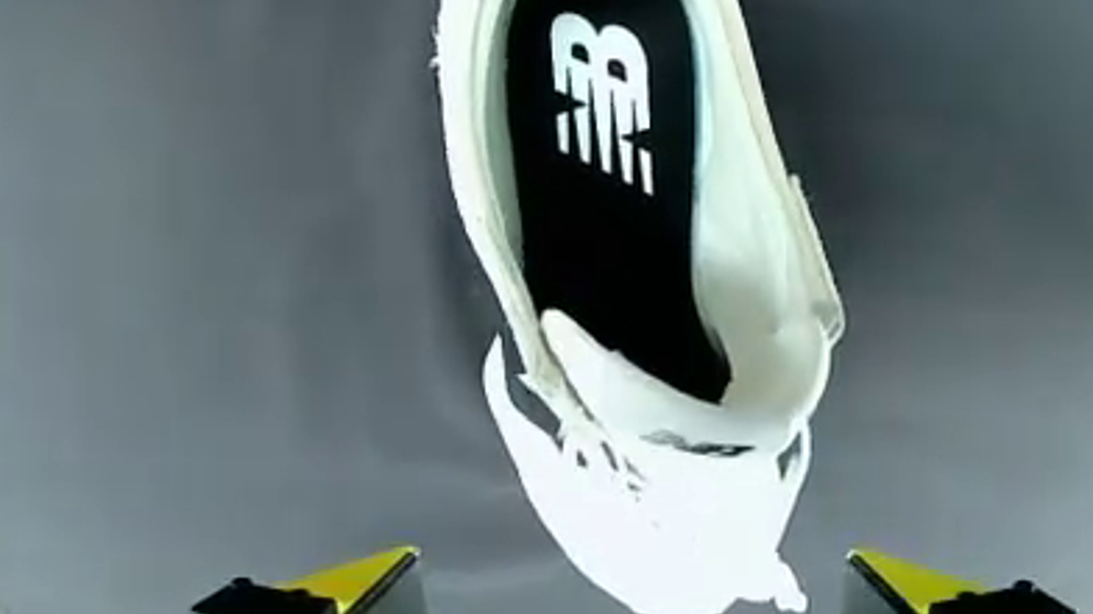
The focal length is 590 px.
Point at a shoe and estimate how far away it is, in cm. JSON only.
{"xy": [639, 230], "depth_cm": 19.0}
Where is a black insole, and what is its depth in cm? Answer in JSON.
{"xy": [603, 118], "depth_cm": 17.2}
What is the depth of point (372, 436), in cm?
24.4
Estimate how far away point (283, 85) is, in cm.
18.2
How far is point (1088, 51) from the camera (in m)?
0.22
